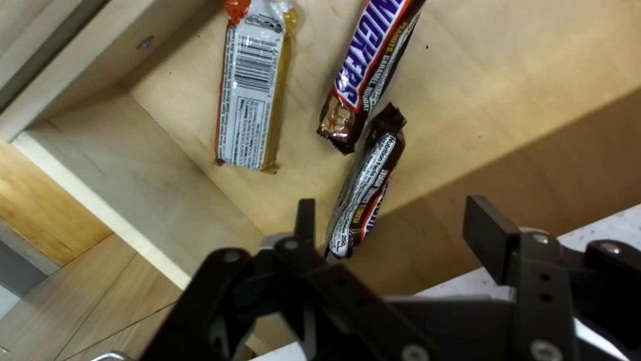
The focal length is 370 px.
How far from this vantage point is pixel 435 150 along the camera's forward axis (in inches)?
10.76

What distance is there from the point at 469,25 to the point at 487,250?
0.502 ft

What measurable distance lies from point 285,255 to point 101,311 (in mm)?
643

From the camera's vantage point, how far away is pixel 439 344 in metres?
0.083

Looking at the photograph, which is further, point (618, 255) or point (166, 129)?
point (166, 129)

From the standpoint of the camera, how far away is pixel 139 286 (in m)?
0.589

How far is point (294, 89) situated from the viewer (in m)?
0.262

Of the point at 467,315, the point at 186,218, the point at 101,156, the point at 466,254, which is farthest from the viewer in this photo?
the point at 466,254

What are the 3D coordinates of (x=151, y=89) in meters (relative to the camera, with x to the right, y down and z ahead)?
(-0.127, -0.067, 0.274)

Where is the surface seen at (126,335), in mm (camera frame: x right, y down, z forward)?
(-246, 194, 460)

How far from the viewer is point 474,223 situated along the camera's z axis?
0.156 meters

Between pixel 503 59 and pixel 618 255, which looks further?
pixel 503 59

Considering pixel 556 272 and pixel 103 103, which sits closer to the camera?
pixel 556 272

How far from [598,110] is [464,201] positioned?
0.349ft

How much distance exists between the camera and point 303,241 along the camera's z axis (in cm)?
12.6

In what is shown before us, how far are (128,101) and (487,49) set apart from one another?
0.830ft

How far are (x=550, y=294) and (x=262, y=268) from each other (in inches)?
3.16

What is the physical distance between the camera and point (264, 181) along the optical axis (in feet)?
0.998

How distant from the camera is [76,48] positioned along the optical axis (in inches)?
6.49

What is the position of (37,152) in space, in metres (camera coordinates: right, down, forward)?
(-0.154, -0.015, 0.199)

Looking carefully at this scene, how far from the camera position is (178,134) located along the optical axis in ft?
0.954

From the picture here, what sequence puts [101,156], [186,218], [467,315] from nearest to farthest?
[467,315]
[101,156]
[186,218]

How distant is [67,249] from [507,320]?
1.723 m
